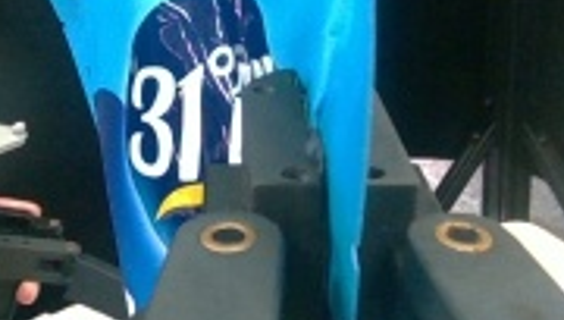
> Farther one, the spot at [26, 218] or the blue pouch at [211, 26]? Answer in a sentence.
It would be the spot at [26, 218].
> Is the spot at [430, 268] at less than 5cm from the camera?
no
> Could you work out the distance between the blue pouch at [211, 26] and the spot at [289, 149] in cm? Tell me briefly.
Roughly 8.0cm.
